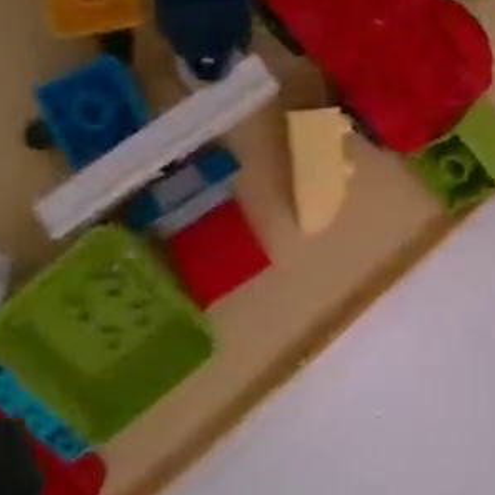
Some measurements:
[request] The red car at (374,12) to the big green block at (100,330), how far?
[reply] Roughly 158 mm.
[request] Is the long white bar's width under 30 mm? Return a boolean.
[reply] True
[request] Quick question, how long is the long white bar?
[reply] Roughly 98 mm.
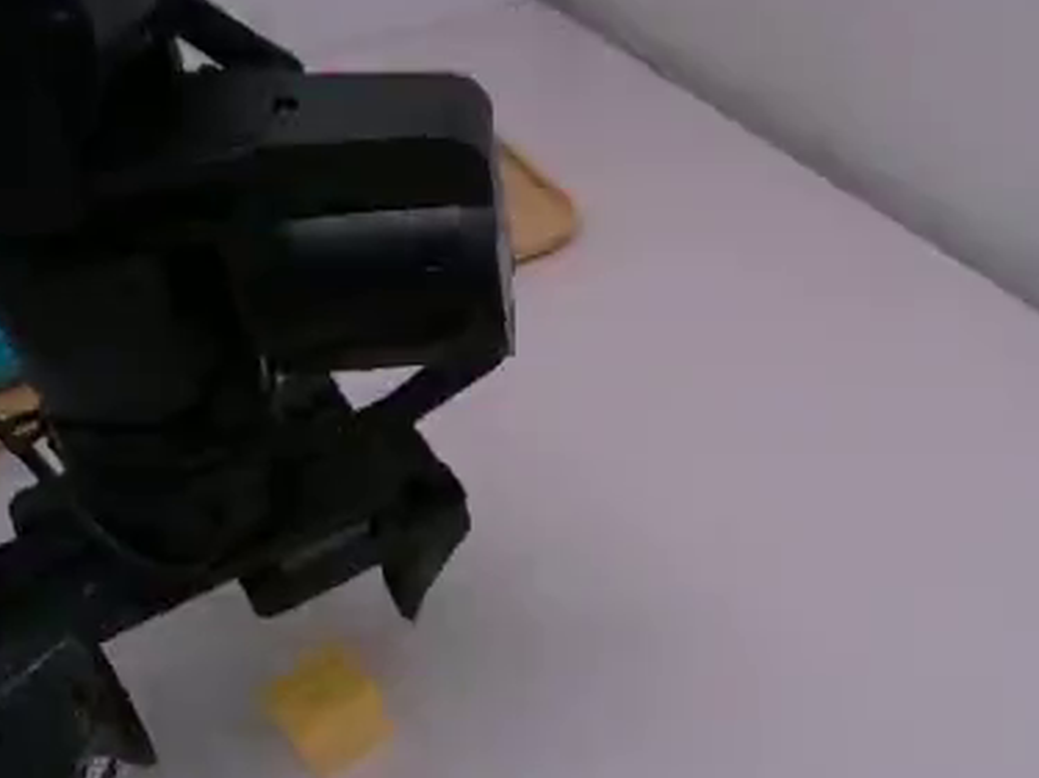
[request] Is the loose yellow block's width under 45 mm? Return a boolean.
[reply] True
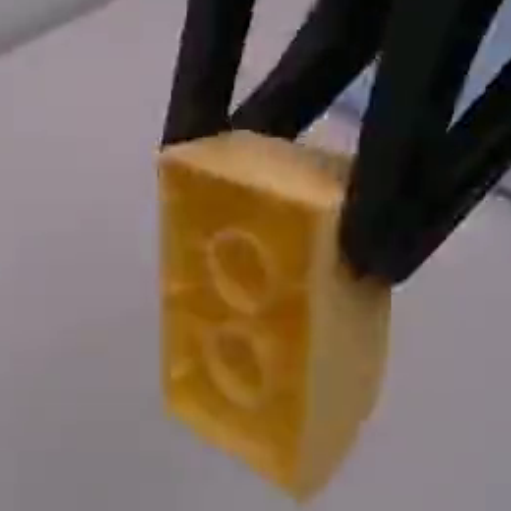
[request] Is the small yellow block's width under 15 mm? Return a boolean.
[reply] False
